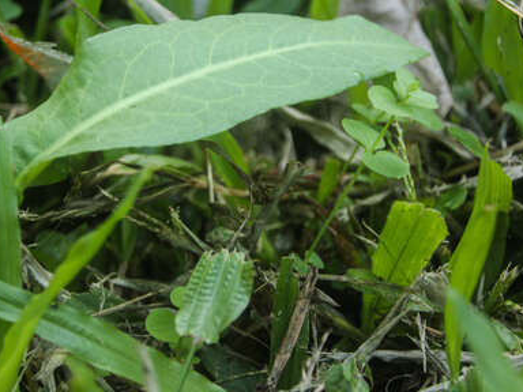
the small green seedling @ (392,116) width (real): 2 centimeters.
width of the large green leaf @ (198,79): 2 centimeters.
